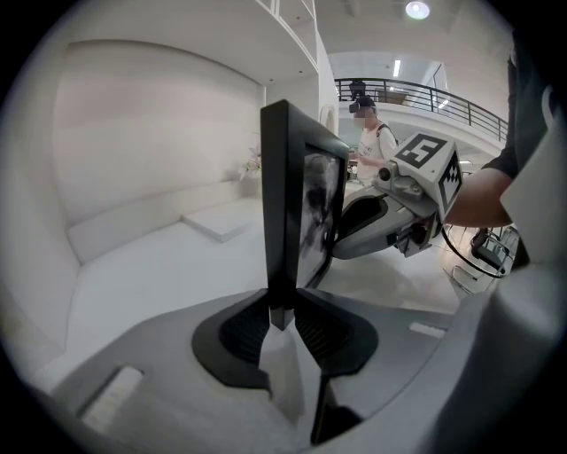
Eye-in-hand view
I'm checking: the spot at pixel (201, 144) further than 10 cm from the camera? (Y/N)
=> Y
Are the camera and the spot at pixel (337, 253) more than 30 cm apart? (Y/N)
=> N
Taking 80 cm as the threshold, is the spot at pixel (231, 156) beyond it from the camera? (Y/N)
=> N
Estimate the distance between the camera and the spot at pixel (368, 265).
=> 18.6 cm
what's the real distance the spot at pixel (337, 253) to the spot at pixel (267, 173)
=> 11.8 cm
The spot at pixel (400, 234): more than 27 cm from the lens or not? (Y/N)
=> N
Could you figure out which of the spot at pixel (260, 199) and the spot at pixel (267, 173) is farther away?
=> the spot at pixel (260, 199)
